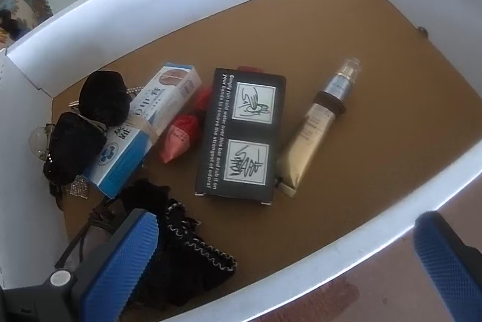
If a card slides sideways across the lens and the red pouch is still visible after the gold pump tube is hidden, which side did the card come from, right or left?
right

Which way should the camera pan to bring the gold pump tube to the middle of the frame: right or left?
right

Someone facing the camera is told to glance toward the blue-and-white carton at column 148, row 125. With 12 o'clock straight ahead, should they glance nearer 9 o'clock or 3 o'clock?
3 o'clock

